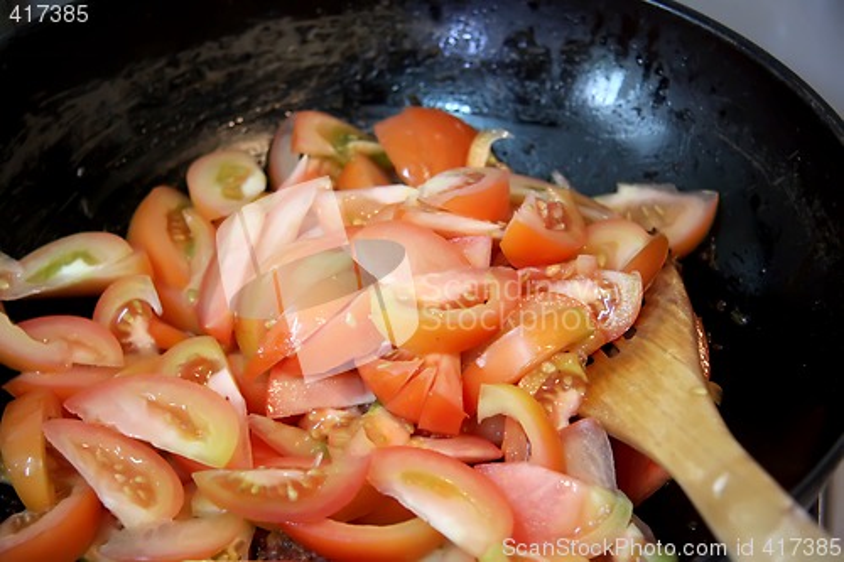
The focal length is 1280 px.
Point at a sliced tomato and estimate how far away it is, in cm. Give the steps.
Position in the image: (164, 416)
Edge pixels: (71, 397), (238, 434)
Span in the image = sqrt((238 - 71)^2 + (434 - 397)^2) = 171 px
True span: about 5.2 cm
Distance = focal length * true span / span in the image = 1280 * 5.2 / 171 = 38.9 cm
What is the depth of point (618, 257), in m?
0.43
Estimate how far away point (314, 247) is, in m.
0.43
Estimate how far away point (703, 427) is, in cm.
38.2
